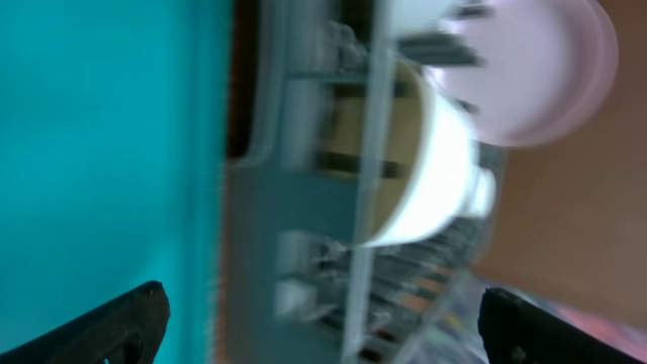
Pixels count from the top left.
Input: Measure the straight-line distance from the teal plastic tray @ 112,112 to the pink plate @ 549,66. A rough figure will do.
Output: 45 centimeters
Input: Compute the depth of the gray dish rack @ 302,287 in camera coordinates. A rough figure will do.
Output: 20 centimeters
